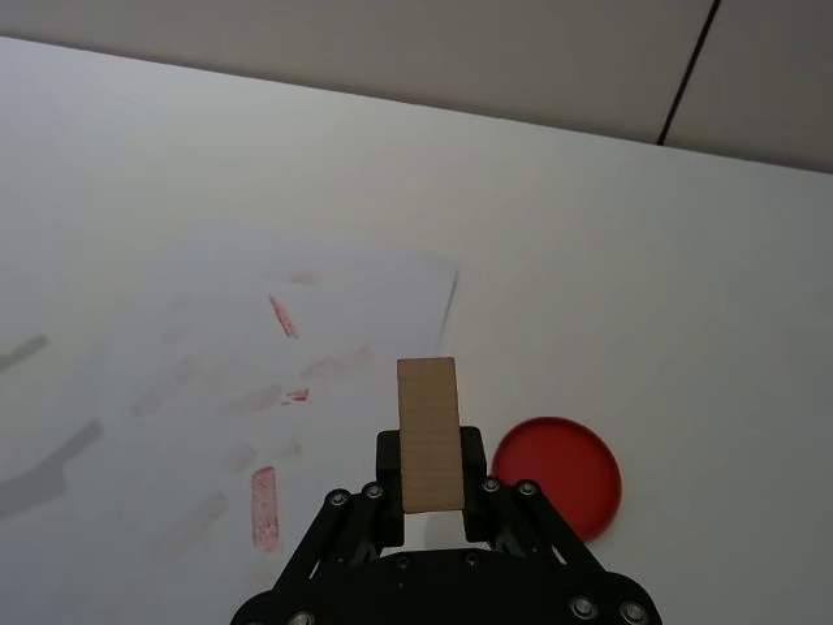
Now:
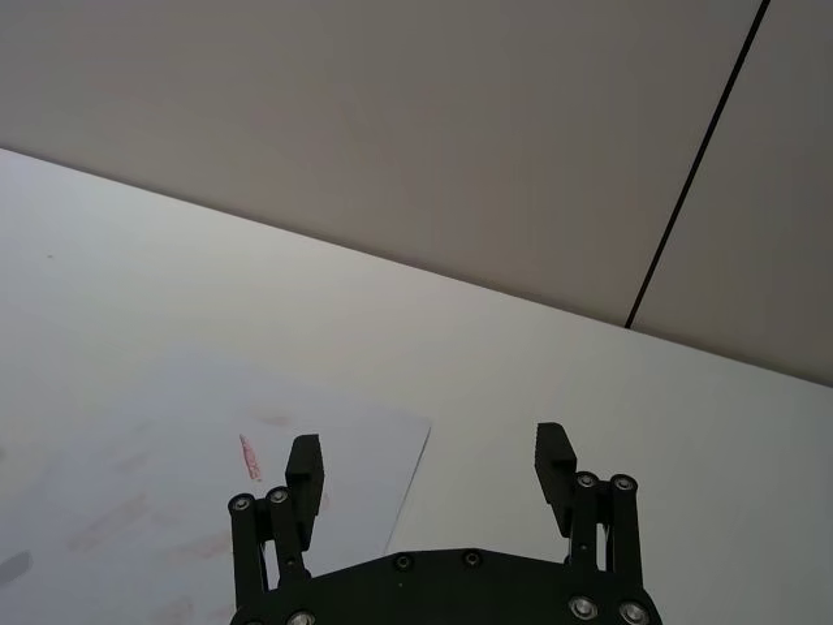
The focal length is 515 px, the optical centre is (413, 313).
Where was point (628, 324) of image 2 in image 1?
[660, 141]
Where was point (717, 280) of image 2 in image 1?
[765, 75]
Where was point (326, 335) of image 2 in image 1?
[340, 189]
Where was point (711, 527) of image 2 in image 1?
[745, 336]
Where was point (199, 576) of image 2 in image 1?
[256, 424]
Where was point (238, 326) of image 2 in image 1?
[249, 191]
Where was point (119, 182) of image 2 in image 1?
[92, 52]
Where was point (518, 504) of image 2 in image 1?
[551, 333]
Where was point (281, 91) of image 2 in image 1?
out of view
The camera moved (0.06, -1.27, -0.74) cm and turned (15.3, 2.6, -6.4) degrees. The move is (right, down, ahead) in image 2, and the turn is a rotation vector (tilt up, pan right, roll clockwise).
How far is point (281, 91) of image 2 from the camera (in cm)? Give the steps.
Match in image 1: out of view, so can't triangulate
Depth ≈ 45.0 cm
